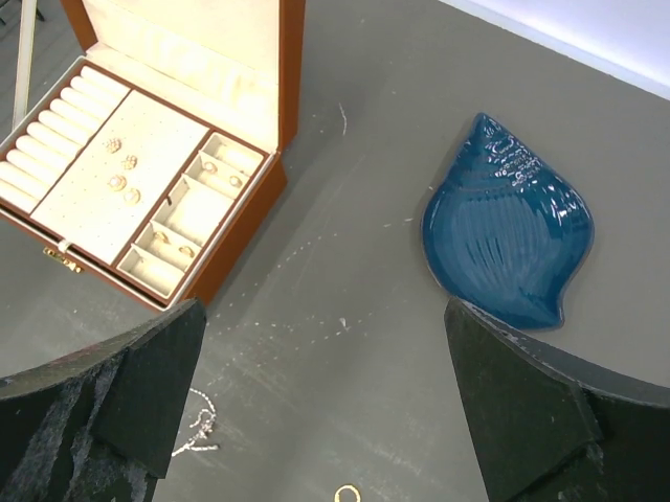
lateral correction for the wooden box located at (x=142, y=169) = Left by 17 centimetres
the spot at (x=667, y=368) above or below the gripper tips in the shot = Below
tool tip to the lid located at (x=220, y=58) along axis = 26 centimetres
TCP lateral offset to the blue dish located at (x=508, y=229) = Right by 17 centimetres
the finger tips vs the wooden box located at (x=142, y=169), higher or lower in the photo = Lower
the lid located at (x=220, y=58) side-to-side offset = Left by 9 centimetres
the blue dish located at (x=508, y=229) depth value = 39 centimetres
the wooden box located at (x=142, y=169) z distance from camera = 36 centimetres
